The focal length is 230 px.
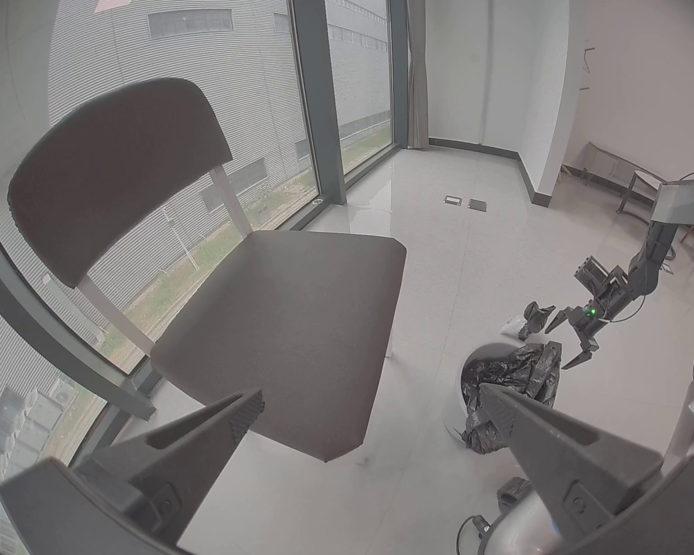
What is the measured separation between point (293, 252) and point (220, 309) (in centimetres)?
16.9

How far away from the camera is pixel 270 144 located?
103.2 cm

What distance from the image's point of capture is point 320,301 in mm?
347

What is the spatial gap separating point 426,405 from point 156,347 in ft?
2.191

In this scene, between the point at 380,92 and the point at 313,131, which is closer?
the point at 313,131

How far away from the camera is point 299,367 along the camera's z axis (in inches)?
10.78

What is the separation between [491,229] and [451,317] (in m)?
0.704

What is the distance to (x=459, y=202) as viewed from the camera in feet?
4.617

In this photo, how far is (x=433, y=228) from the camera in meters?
1.217

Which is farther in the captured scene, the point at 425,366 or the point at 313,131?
the point at 313,131

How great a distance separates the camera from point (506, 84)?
63.50 inches

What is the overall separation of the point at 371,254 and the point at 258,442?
2.044 ft

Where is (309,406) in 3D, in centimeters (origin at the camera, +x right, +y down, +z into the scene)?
(-4.3, 14.2, 23.8)

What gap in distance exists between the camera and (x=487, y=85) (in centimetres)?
172.6

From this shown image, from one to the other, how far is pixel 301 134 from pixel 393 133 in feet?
5.217

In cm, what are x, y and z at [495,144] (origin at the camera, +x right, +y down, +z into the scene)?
(166.6, -151.8, 210.3)

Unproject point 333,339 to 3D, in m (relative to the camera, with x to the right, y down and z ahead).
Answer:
(-0.017, 0.080, 0.297)

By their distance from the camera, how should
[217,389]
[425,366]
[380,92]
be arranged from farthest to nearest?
[380,92] → [425,366] → [217,389]

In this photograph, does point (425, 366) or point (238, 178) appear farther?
point (238, 178)

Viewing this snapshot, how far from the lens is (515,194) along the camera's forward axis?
146.3cm

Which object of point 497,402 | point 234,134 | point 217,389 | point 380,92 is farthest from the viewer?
point 380,92

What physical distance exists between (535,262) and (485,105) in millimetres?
2083

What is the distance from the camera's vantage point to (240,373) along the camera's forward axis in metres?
0.275
